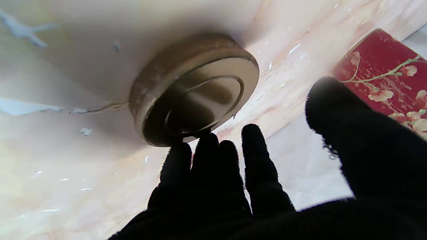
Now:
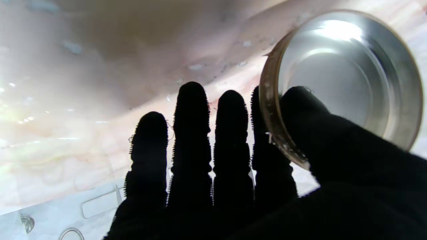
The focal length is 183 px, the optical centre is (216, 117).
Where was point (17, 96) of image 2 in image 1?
[30, 172]
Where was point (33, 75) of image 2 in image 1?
[49, 155]
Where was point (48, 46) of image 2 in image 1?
[67, 134]
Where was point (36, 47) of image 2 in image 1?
[60, 136]
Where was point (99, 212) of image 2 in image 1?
out of view
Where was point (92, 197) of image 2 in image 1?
out of view
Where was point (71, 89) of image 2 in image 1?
[72, 162]
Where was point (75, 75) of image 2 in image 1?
[78, 151]
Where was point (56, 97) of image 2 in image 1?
[58, 169]
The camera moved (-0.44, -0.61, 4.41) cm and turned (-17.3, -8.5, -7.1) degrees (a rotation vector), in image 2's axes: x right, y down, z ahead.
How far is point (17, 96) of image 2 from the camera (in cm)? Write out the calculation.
Same point in image 1: (30, 172)
Lens distortion: too large to triangulate
Depth: about 8.2 cm
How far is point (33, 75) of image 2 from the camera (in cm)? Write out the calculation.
Same point in image 1: (49, 155)
Lens distortion: small
Without the rotation = (49, 155) rotated by (17.3, 8.5, 7.1) degrees = (93, 81)
Shift in x = 93 - 33 = 60 px
Pixels from centre = 93 - 216 = -123 px
Depth = (focal length * move right - pixels from centre * move ahead) / shift = (183 * (-0.44) - (-123) * 4.41) / 60 = (-80.52 - (-542.43)) / 60 = 461.91 / 60 = 7.7 cm
